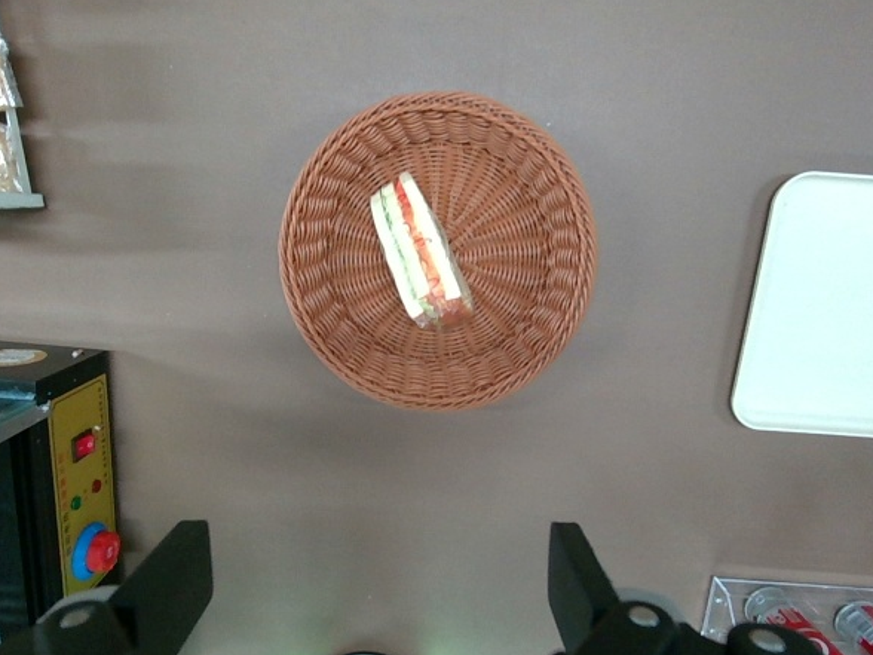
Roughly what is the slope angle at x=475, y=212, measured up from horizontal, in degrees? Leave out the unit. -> 6
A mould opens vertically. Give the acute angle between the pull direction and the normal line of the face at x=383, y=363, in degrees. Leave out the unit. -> 49
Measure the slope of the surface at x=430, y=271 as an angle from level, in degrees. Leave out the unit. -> 37
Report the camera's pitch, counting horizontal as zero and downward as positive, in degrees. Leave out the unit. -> 78
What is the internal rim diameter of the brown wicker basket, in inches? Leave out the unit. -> 10.8
